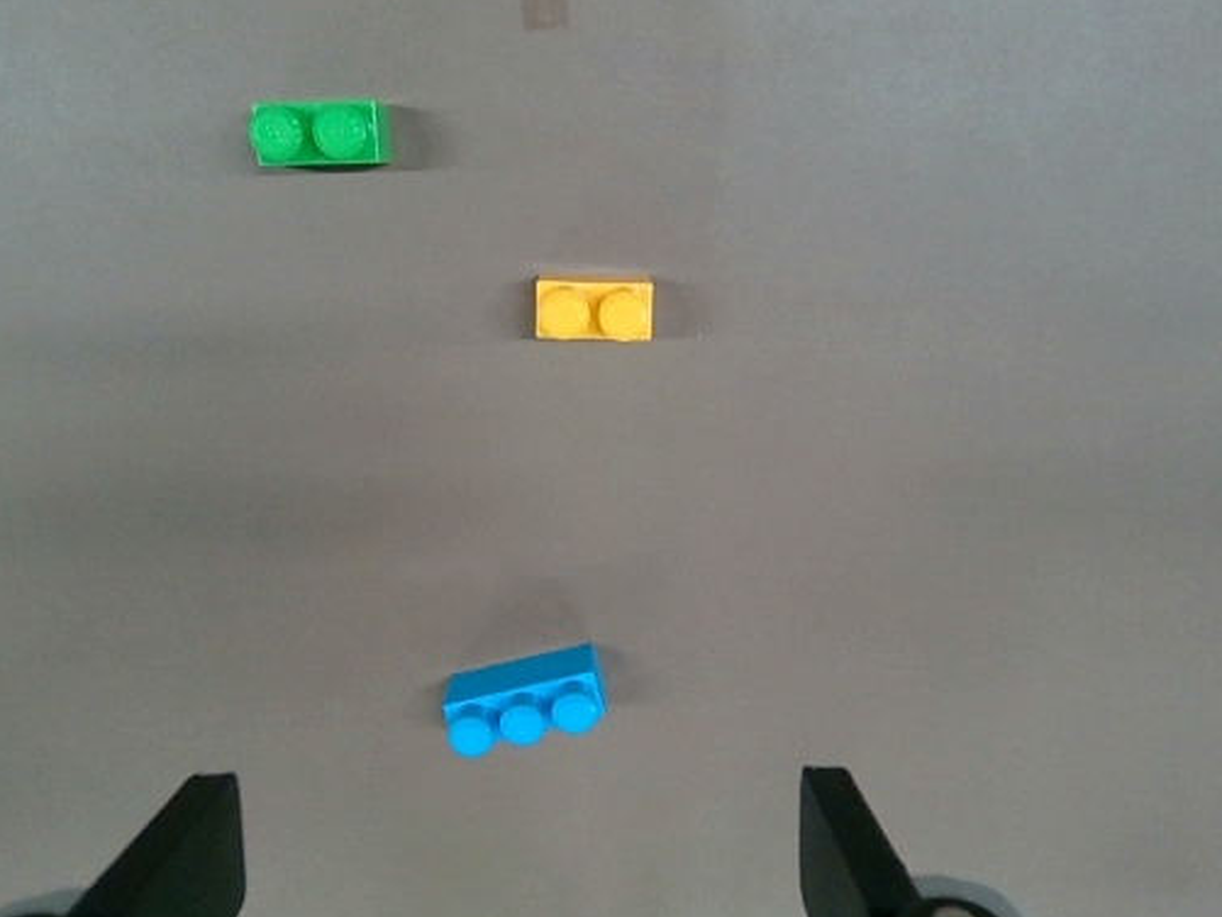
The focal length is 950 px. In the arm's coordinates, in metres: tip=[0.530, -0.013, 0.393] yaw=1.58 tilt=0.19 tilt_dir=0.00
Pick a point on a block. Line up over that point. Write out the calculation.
Block: pixel (510, 701)
Where the gripper would land: (567, 344)
Error right in the picture ≈ -0.039 m
Error up in the picture ≈ -0.210 m
Picture right, in the arm's axes = (cos(yaw), sin(yaw)) = (cos(1.58), sin(1.58)) = (-0.009, 1.000)
Picture up, in the arm's axes = (-sin(yaw), cos(yaw)) = (-1.000, -0.009)
Move = error right * picture right + error up * picture up = -0.039 * (-0.009, 1.000) + (-0.210) * (-1.000, -0.009) = (0.210, -0.037) m
New position = tip + move = (0.530, -0.013) + (0.210, -0.037) = (0.740, -0.050) m
Distance to move = sqrt(0.210^2 + (-0.037)^2) = 0.213 m
Lined up to begin with (within 0.02 m)? 0.213 >= 0.02, so no
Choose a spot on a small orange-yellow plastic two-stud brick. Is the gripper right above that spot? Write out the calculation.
Small orange-yellow plastic two-stud brick: pixel (574, 308)
Where the gripper would land: (567, 344)
Error right in the picture ≈ 0.005 m
Error up in the picture ≈ 0.028 m
Picture right, in the arm's axes = (cos(yaw), sin(yaw)) = (cos(1.58), sin(1.58)) = (-0.009, 1.000)
Picture up, in the arm's axes = (-sin(yaw), cos(yaw)) = (-1.000, -0.009)
Move = error right * picture right + error up * picture up = 0.005 * (-0.009, 1.000) + 0.028 * (-1.000, -0.009) = (-0.028, 0.005) m
New position = tip + move = (0.530, -0.013) + (-0.028, 0.005) = (0.502, -0.008) m
Distance to move = sqrt((-0.028)^2 + 0.005^2) = 0.028 m
Lined up (within 0.02 m)? 0.028 >= 0.02, so no
